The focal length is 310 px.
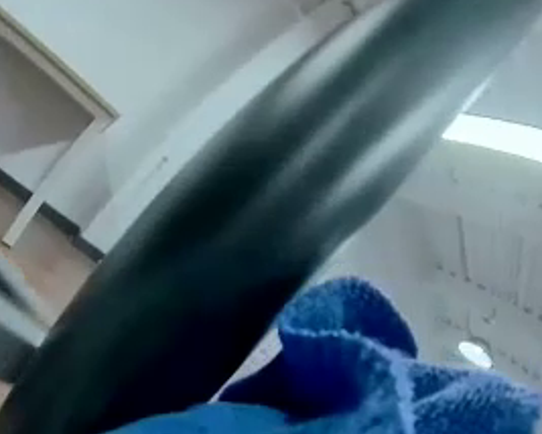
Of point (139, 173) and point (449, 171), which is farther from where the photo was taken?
point (449, 171)

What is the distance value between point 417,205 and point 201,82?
2988 millimetres

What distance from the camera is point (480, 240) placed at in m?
3.551

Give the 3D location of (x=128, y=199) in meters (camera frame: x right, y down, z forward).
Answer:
(-1.012, -0.165, 2.144)

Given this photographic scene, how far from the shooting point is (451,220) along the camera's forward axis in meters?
3.773

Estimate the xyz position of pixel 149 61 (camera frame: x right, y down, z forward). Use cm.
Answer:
(-83.4, -116.7, 216.6)

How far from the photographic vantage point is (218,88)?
234.1cm

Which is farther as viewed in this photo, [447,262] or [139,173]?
[447,262]

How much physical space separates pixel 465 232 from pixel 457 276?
997 millimetres

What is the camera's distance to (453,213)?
12.051 feet

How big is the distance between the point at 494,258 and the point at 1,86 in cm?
513.0

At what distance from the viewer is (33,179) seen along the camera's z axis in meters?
1.923

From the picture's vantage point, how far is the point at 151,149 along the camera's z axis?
229.8 cm

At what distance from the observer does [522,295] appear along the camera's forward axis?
3389 millimetres

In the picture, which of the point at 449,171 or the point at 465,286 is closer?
the point at 449,171

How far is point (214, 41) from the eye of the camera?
2.345 meters

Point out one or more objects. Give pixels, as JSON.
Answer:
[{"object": "pole", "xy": [254, 195]}]

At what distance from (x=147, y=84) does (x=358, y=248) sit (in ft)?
9.125
